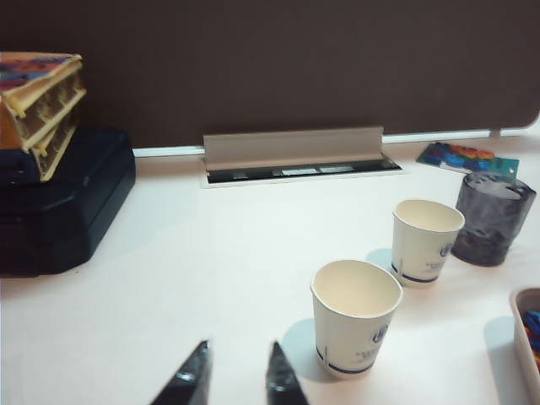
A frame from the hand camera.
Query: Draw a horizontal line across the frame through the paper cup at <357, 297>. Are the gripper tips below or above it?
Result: below
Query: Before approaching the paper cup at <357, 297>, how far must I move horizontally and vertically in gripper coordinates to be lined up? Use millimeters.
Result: right: 83, down: 174
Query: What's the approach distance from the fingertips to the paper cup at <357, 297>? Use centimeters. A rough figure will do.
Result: 21
